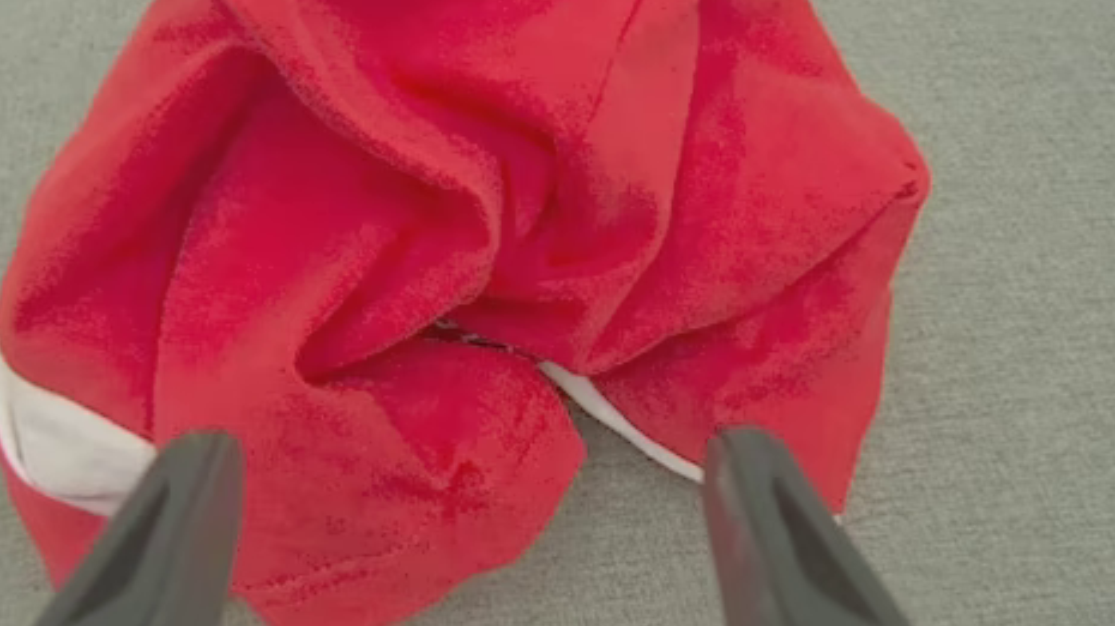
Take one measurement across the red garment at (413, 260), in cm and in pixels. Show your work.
Physical size ≈ 13.7 cm
Opposite edges: (0, 296), (915, 217)
Size in pixels = √((915 - 0)² + (296 - 217)²) = 918 px
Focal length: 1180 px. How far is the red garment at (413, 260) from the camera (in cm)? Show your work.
Distance = focal length × physical size / size in pixels = 1180 × 13.7 / 918 = 17.6 cm
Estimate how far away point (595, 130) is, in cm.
15.8
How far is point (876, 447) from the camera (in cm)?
21.9
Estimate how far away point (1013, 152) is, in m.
0.261
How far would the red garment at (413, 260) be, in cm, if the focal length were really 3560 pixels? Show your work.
Distance = focal length × physical size / size in pixels = 3560 × 13.7 / 918 = 53.1 cm
